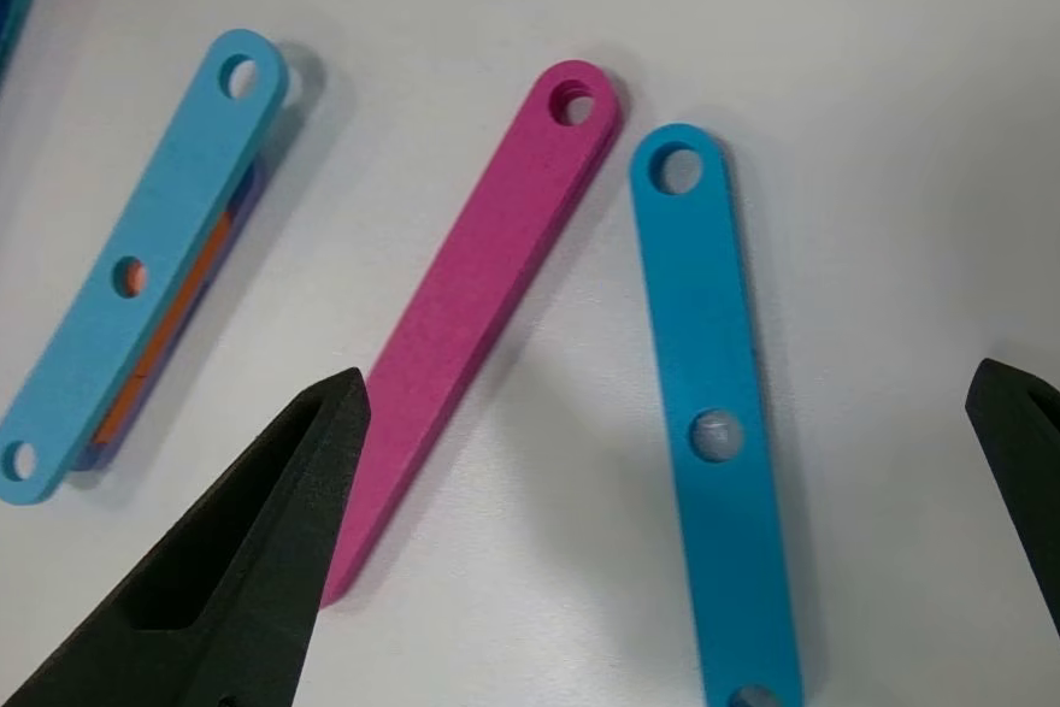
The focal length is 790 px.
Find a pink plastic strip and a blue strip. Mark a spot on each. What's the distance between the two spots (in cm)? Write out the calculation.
Pink plastic strip: at (551, 153), depth ≈ 15.2 cm
Blue strip: at (690, 249), depth ≈ 14.6 cm
Gap across the image ≈ 3.3 cm
Depth gap = 15.2 - 14.6 = 0.6 cm
Straight-line distance = √(gap across the image² + depth gap²) = √(3.3² + 0.6²) = 3.4 cm
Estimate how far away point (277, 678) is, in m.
0.09
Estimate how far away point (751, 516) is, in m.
0.14
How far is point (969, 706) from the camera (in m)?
0.14
